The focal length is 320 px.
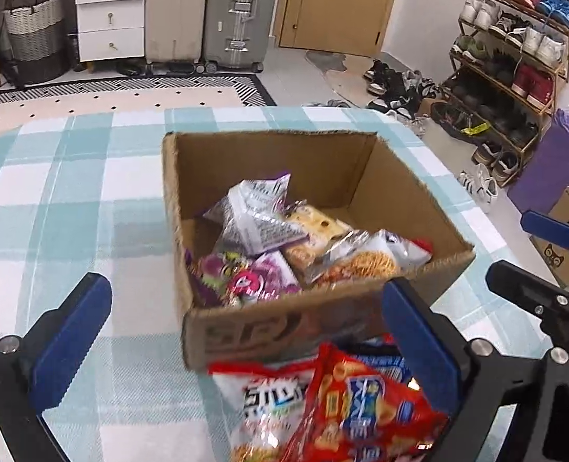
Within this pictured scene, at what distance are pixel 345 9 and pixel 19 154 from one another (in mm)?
3208

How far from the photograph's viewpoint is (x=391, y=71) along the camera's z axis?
246.0cm

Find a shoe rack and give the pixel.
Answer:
(512, 49)

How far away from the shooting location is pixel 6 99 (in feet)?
4.269

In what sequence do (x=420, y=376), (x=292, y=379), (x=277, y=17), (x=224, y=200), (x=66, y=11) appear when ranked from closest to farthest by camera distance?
(x=420, y=376)
(x=292, y=379)
(x=224, y=200)
(x=66, y=11)
(x=277, y=17)

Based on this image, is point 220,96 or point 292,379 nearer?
point 292,379

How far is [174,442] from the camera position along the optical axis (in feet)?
0.740

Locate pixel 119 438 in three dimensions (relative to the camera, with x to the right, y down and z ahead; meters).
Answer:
(-0.133, 0.190, 0.212)

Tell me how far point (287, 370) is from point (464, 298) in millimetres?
290

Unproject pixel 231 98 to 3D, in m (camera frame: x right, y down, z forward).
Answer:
(-0.288, -0.732, 1.659)

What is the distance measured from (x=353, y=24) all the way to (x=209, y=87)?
79.23 inches

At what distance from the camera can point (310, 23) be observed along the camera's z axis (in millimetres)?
2642

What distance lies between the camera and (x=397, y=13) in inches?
108.26

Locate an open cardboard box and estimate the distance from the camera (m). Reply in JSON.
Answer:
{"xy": [255, 332], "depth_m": 0.217}

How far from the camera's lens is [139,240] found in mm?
351

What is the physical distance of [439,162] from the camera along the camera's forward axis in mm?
624

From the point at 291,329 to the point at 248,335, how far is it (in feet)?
0.104

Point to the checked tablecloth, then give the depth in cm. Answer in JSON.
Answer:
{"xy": [45, 212], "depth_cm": 33.4}

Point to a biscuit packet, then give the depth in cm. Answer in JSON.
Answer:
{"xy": [315, 227], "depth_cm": 35.7}

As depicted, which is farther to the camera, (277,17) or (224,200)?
(277,17)

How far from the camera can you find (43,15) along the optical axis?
120.4cm

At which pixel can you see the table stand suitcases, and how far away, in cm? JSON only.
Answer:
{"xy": [239, 2], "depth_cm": 155.3}
